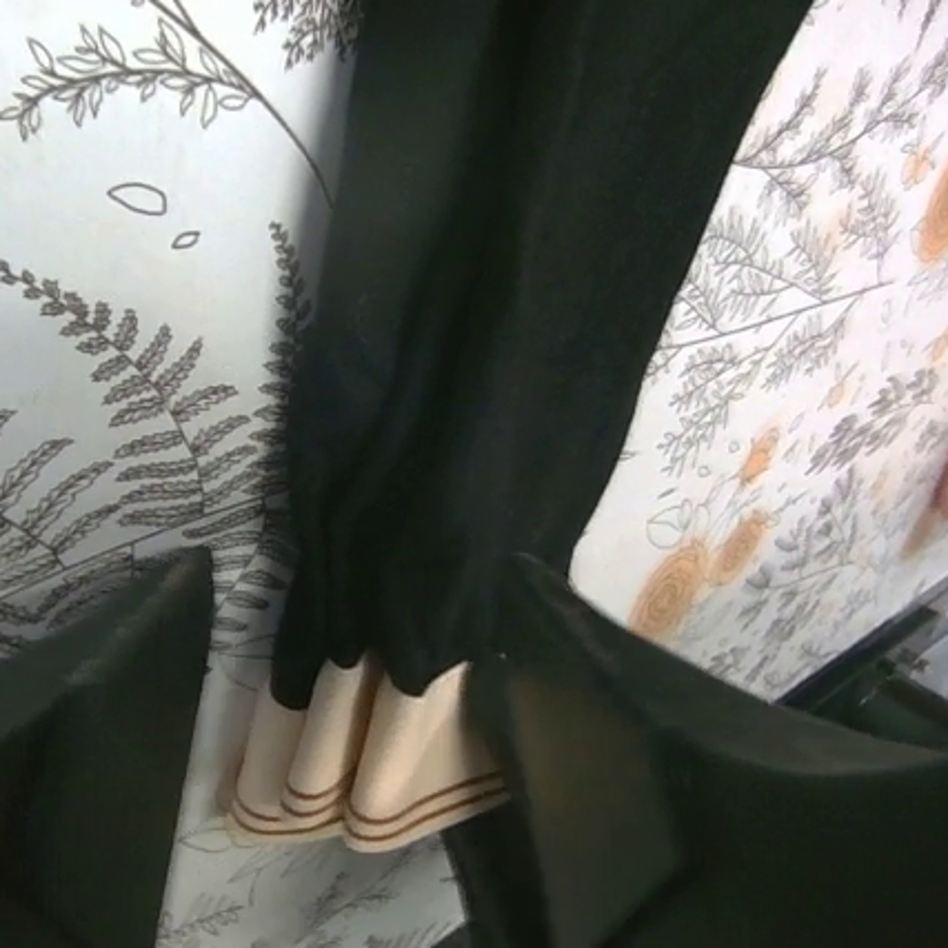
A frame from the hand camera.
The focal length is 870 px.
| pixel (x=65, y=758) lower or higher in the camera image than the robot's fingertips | lower |
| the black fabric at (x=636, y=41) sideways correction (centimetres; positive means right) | 4.4 |
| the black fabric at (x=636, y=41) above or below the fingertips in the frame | above |
